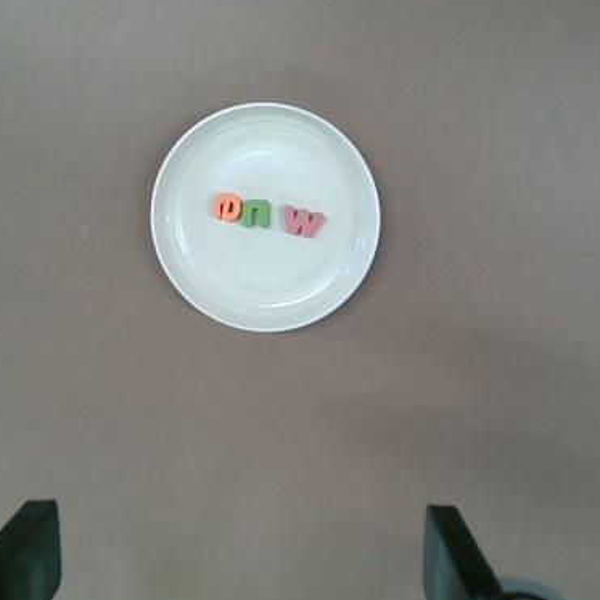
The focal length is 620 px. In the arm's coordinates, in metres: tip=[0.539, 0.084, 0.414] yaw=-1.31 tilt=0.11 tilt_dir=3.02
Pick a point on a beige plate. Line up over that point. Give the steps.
Beige plate: at (266, 291)
Going straight down, the gripper lands at: (291, 258)
Error right in the picture ≈ -0.023 m
Error up in the picture ≈ -0.031 m
Picture right, in the arm's axes = (cos(yaw), sin(yaw)) = (cos(-1.31), sin(-1.31)) = (0.258, -0.966)
Picture up, in the arm's axes = (-sin(yaw), cos(yaw)) = (0.966, 0.258)
Move = error right × picture right + error up × picture up = -0.023 × (0.258, -0.966) + (-0.031) × (0.966, 0.258) = (-0.036, 0.014) m
Target = tip + move = (0.539, 0.084) + (-0.036, 0.014) = (0.503, 0.098) m
Length of the move = √((-0.036)² + 0.014²) = 0.039 m
Lined up already (within 0.02 m)? 0.039 ≥ 0.02, so no
